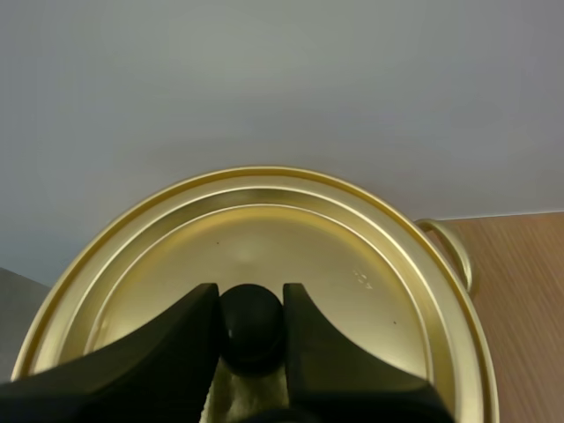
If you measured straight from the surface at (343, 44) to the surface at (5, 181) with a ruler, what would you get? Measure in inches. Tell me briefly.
About 9.2 inches, straight-line.
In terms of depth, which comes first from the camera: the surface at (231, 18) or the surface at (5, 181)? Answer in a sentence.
I'd say the surface at (231, 18).
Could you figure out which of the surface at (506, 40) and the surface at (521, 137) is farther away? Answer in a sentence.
The surface at (521, 137) is the farther one.
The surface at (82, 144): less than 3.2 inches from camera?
Nope.
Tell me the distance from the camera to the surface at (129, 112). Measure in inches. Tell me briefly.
Approximately 7.0 inches.
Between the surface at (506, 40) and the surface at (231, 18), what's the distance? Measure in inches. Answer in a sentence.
The distance is about 4.7 inches.
